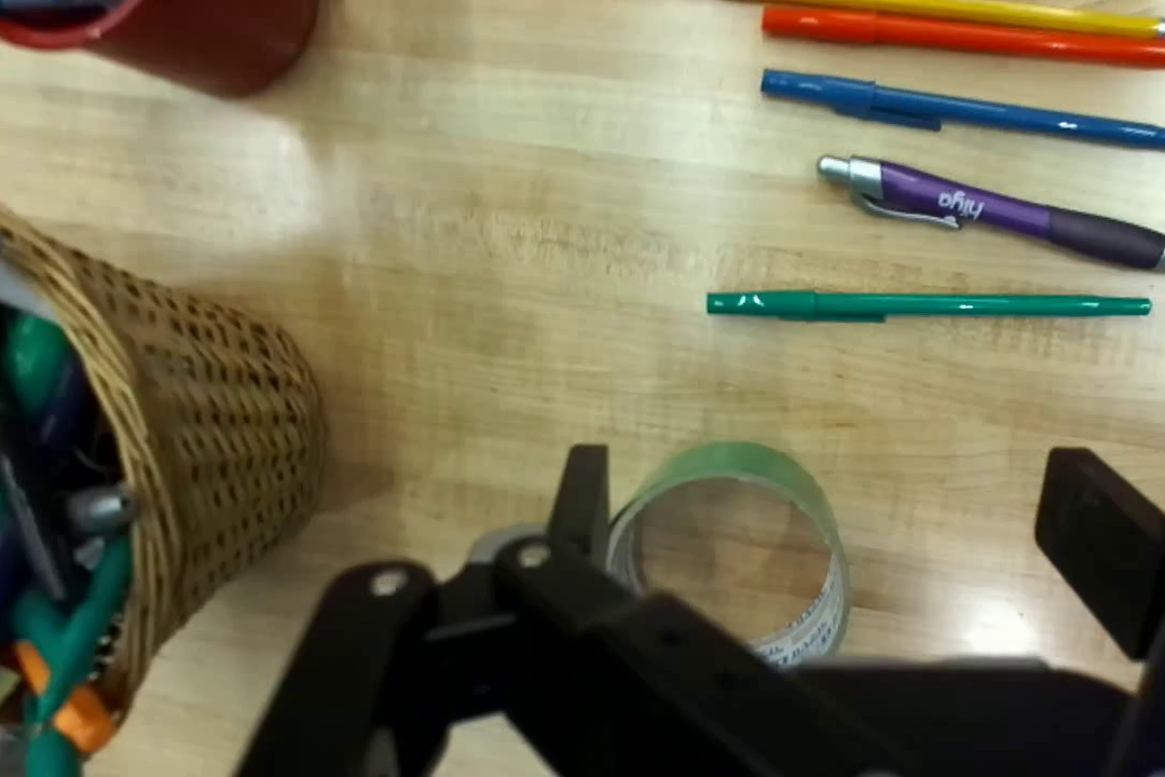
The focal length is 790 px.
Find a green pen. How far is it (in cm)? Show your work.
Location: (929, 308)
Opposite edges: (707, 305), (1151, 305)
Size in the image = 1151 - 707 = 444 px
Actual size ≈ 15.4 cm
Depth = focal length * actual size / size in the image = 790 * 15.4 / 444 = 27.4 cm
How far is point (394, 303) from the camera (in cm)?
31.5
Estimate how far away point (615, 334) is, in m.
0.304
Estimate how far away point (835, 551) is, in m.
0.270
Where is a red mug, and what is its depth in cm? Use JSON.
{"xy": [222, 44], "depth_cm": 26.8}
